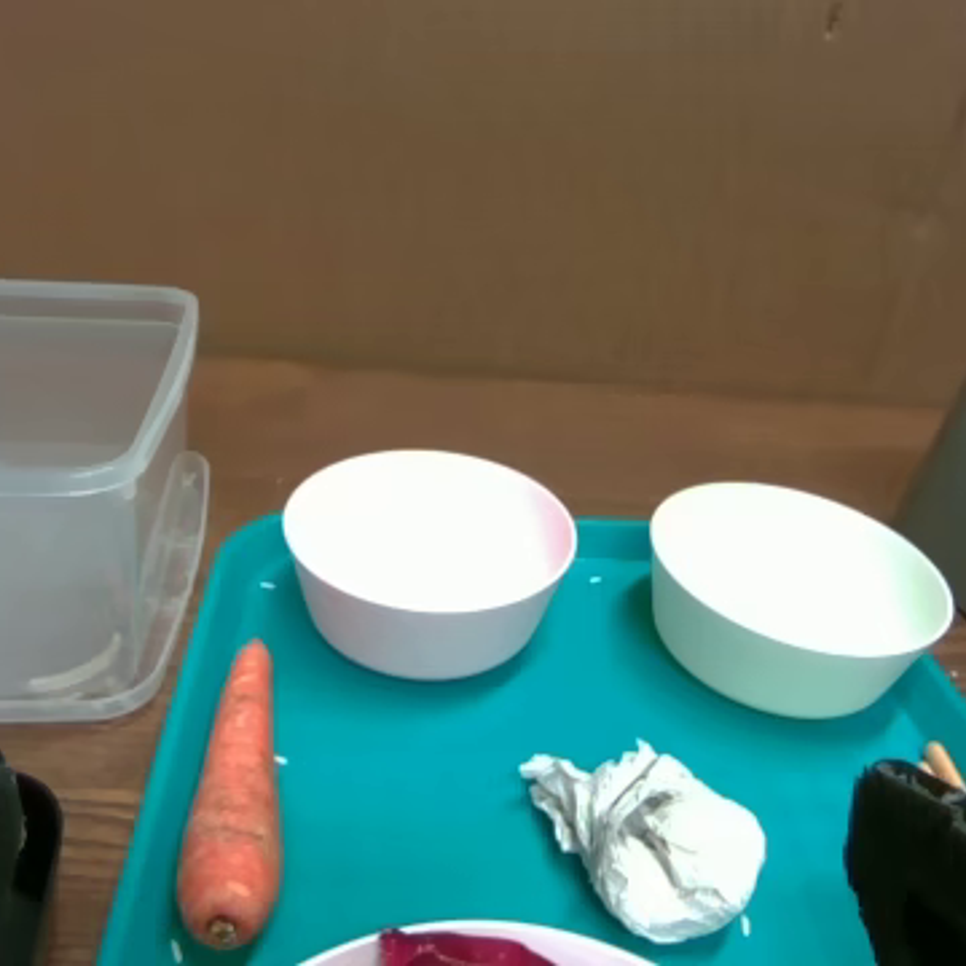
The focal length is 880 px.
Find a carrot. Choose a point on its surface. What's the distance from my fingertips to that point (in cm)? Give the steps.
Where the fingertips would meet: at (428, 794), depth ≈ 9.5 cm
Carrot: at (226, 790), depth ≈ 26.0 cm
Ahead = object depth − fingertip depth = 26.0 − 9.5 = 16.5 cm
Right of the fingertips ≈ -6.2 cm
Down from the fingertips ≈ 5.7 cm
Distance = √(ahead² + right² + down²) = √(16.5² + (-6.2)² + 5.7²) = 18.5 cm
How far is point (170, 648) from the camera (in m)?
0.344
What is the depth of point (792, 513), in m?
0.392
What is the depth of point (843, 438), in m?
0.583
